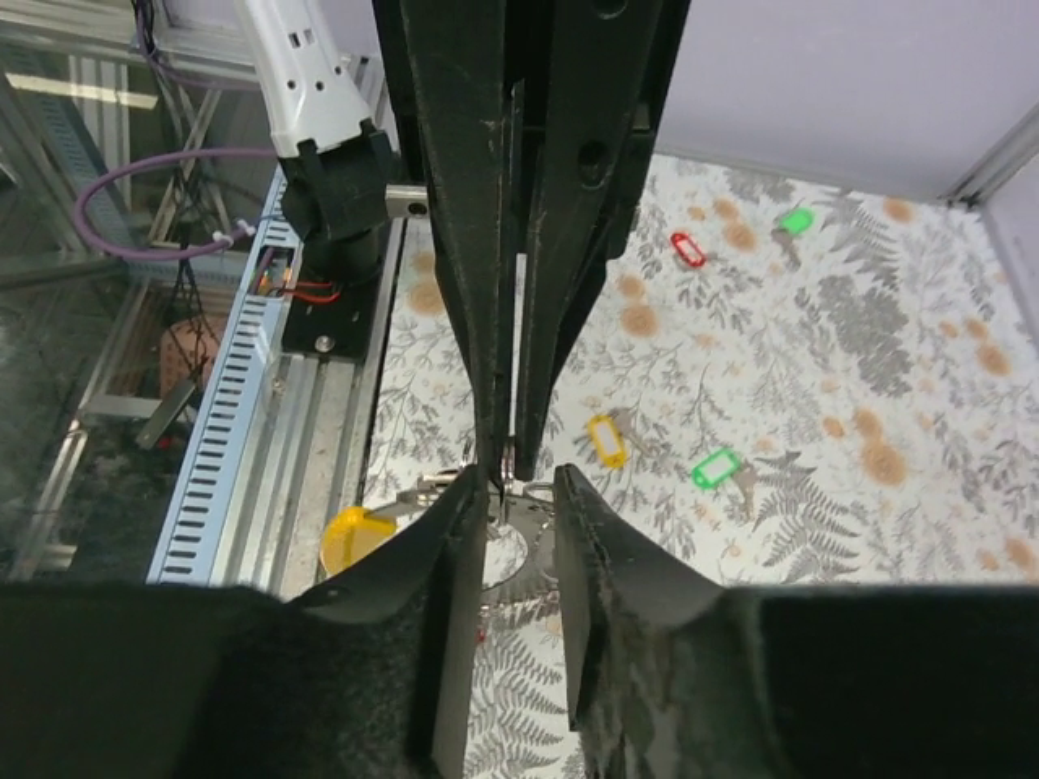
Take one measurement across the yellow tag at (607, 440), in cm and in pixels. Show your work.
Physical span ≈ 4.8 cm
Endpoints: (597, 416), (618, 466)
Apparent span = √((618 - 597)² + (466 - 416)²) = 54 px
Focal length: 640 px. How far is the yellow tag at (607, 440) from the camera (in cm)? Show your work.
Distance from the camera = focal length × physical span / apparent span = 640 × 4.8 / 54 = 56.9 cm
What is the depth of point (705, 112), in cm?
76.7
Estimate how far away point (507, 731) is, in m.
0.429
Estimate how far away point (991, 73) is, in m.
0.708
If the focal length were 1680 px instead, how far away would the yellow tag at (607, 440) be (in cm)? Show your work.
Distance from the camera = focal length × physical span / apparent span = 1680 × 4.8 / 54 = 149.3 cm
